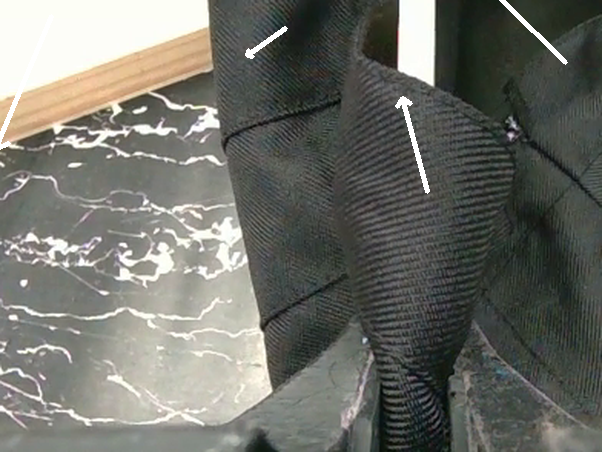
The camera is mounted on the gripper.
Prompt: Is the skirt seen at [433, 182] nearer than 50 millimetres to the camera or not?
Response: No.

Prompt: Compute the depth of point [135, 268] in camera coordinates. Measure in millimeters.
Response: Approx. 537 millimetres.

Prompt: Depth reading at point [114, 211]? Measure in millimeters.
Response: Approx. 559 millimetres.

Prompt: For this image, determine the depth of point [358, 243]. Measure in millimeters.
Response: Approx. 110 millimetres.

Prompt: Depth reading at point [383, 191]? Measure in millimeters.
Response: Approx. 106 millimetres.

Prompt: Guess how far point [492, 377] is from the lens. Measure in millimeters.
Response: Approx. 95 millimetres.

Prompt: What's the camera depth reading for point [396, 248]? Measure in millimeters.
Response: Approx. 102 millimetres.

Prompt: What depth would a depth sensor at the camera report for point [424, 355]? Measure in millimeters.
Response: Approx. 99 millimetres.

